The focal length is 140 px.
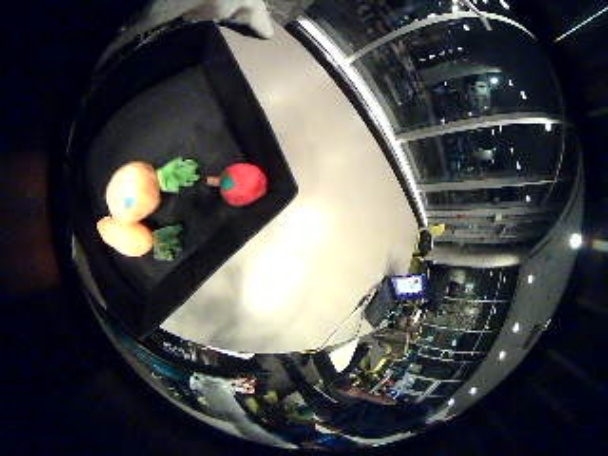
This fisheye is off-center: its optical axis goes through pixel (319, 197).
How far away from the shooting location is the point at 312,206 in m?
0.399

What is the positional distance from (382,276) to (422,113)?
203.9cm

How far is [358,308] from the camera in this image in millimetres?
522

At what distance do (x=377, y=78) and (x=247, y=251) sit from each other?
7.243ft

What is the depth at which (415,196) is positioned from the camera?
2.370 m

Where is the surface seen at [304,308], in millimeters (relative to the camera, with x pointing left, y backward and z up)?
(54, -357, -363)

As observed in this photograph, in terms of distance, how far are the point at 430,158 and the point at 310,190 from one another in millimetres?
2796

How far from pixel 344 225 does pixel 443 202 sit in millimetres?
3828

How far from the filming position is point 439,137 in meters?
1.787

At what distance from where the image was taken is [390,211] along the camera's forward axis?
0.746 m

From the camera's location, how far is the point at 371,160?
0.623 metres

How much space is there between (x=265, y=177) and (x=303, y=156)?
0.160m

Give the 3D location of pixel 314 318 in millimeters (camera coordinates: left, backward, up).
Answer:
(27, -375, -428)

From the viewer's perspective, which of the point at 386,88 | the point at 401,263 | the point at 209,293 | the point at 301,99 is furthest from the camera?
the point at 386,88

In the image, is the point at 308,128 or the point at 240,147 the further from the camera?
the point at 308,128

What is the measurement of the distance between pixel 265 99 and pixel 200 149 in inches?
7.93

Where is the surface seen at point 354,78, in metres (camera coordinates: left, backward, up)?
(-0.344, -1.273, 1.214)

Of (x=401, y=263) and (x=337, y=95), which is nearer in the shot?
(x=337, y=95)

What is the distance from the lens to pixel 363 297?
1.849 feet

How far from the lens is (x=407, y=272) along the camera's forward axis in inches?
40.64

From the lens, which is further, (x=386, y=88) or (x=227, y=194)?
(x=386, y=88)

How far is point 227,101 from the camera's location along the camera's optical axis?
0.210 m

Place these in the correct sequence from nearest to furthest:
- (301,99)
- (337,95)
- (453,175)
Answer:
(301,99)
(337,95)
(453,175)
